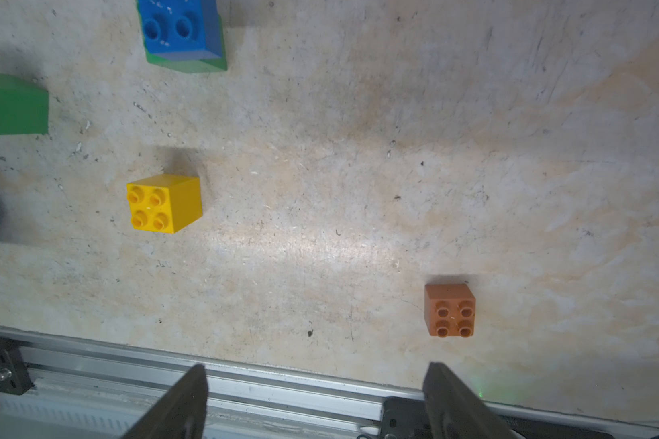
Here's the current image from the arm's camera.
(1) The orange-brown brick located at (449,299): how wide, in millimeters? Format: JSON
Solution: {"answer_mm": 36}
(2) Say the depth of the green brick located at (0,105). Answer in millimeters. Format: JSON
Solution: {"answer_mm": 190}
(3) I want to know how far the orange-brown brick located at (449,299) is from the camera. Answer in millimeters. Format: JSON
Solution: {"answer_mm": 199}
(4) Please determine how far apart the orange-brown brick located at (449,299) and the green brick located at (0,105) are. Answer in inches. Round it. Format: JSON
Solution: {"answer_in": 14}
